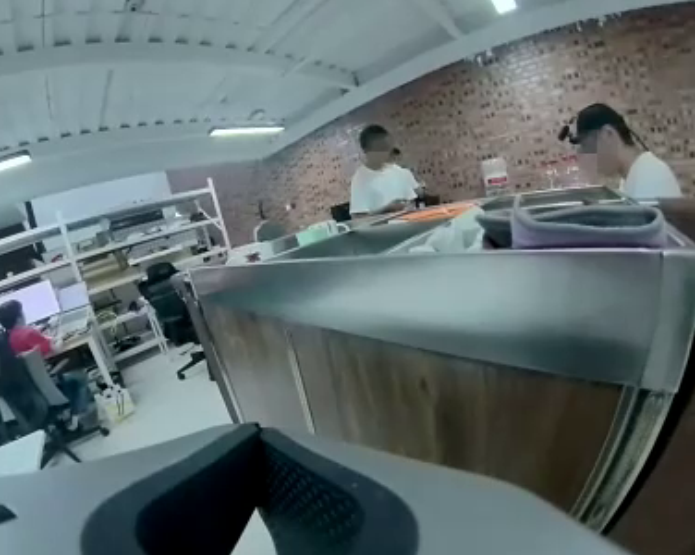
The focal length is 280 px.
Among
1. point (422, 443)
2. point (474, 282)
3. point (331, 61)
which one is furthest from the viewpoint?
point (331, 61)

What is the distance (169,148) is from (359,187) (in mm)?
3197

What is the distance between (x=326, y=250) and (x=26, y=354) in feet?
5.821

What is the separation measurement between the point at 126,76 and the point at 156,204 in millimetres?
1568

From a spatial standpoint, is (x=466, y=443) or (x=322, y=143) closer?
(x=466, y=443)

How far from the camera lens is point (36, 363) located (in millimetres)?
885

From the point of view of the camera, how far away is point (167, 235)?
119.22 inches

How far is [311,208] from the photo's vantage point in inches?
183.17

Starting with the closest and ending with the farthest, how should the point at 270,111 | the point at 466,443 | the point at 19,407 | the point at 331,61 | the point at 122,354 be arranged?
the point at 466,443, the point at 19,407, the point at 122,354, the point at 331,61, the point at 270,111

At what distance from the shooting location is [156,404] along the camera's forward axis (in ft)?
5.685

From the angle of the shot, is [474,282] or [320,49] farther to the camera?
[320,49]

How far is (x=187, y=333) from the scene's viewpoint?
2001mm

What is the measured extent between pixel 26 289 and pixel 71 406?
1302mm

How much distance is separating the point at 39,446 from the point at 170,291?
2.009m

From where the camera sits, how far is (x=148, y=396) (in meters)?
1.830

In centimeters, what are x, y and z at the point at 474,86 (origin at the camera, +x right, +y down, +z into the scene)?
(148.2, -203.8, 277.2)

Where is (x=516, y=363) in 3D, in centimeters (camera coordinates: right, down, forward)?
(11.6, 5.5, 18.1)

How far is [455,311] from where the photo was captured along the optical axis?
0.201 m

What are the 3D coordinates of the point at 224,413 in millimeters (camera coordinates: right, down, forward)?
(-797, 943, 1639)

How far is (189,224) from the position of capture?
301.6 cm

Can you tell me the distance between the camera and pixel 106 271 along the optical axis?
2.257 meters

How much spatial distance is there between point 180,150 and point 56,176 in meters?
1.773

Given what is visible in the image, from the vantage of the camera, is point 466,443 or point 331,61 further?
point 331,61
